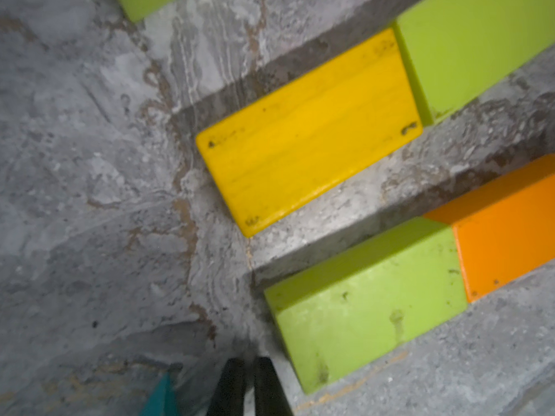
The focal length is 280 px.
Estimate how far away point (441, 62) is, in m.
0.076
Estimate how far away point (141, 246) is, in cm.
8.4
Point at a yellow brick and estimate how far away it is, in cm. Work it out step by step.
Position in the image: (341, 117)
Edges: (218, 188), (408, 82)
Size in pixels = √((408 - 218)² + (188 - 82)²) = 218 px
Actual size ≈ 5.8 cm
Distance = focal length × actual size / size in pixels = 280 × 5.8 / 218 = 7.4 cm
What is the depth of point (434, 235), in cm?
8.4
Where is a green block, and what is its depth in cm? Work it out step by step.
Position in the image: (382, 292)
Edges: (284, 342), (459, 259)
Size in pixels = √((459 - 284)² + (342 - 259)²) = 194 px
Actual size ≈ 5.9 cm
Distance = focal length × actual size / size in pixels = 280 × 5.9 / 194 = 8.5 cm
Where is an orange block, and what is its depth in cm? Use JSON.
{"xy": [529, 215], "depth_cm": 8.9}
